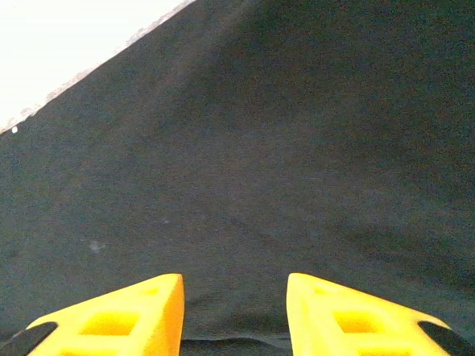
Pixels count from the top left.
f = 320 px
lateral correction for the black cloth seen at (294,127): right
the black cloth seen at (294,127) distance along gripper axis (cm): 5.5
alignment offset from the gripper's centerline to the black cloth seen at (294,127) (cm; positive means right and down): 2.4, -3.2
